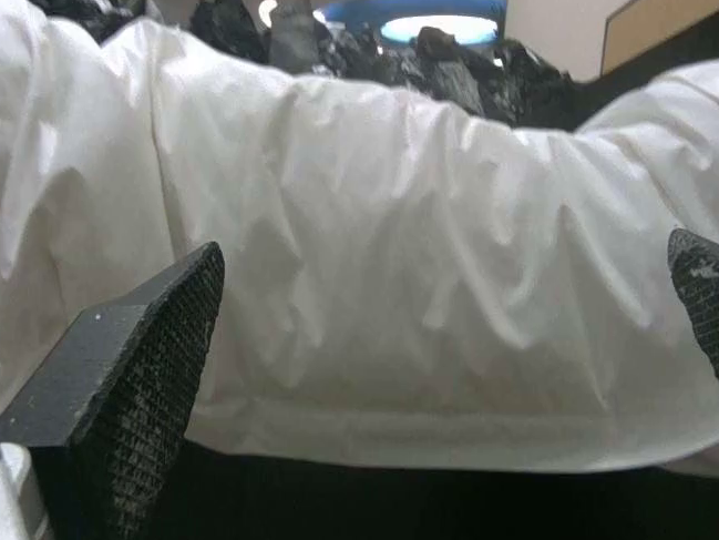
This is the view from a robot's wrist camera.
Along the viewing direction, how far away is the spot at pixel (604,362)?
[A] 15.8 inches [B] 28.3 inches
[A]
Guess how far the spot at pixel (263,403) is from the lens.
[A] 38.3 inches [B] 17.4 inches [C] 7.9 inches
[B]
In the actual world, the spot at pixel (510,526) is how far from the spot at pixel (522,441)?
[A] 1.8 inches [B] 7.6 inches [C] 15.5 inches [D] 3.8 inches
[D]
